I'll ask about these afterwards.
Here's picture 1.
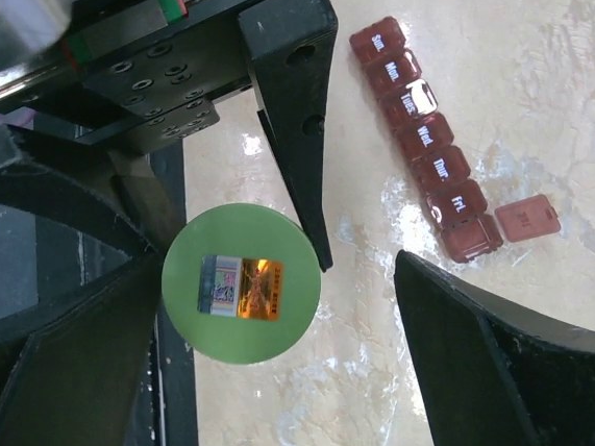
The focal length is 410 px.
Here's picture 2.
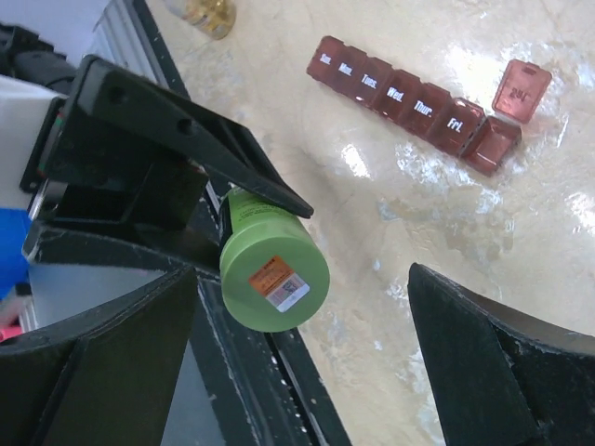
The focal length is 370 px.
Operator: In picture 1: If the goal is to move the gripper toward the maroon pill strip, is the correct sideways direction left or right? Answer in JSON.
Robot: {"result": "right"}
